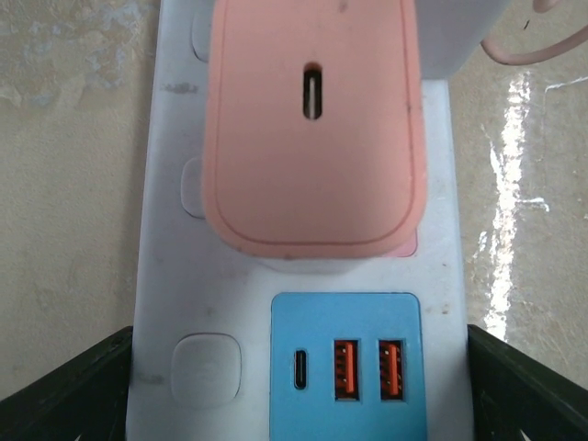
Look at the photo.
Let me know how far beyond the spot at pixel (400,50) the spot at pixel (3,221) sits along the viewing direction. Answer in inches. 3.4 in.
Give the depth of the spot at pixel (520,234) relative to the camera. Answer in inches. 5.1 in.
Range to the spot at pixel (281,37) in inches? 2.4 in.
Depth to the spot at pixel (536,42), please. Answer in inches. 5.5 in.
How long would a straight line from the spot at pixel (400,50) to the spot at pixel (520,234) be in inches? 4.0 in.
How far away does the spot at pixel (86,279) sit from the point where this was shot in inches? 5.5 in.
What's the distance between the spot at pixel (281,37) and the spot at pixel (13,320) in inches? 6.0 in.
